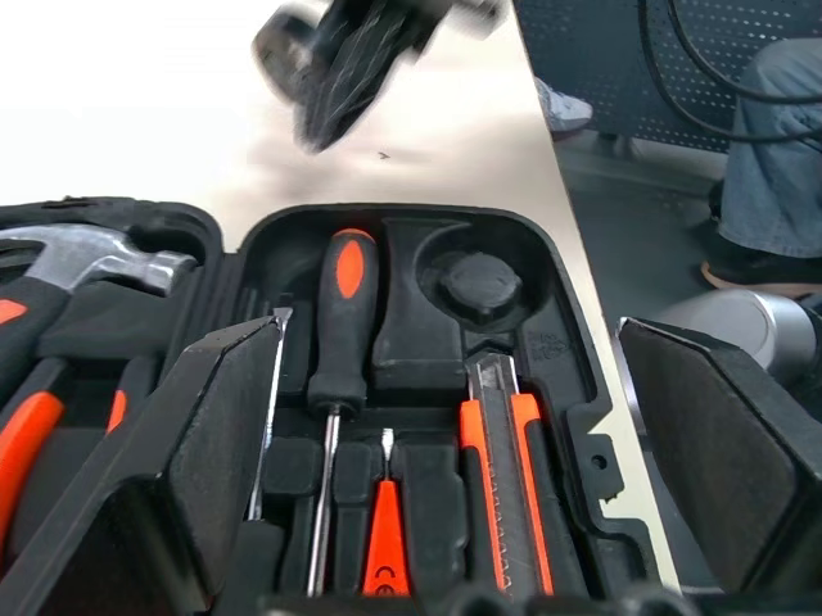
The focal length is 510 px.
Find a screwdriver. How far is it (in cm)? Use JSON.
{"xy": [347, 298], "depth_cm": 20.7}
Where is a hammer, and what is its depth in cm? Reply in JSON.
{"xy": [81, 253], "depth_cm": 22.1}
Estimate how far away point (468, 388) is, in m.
0.195
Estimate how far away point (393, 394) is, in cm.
19.3
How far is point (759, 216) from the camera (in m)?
1.133
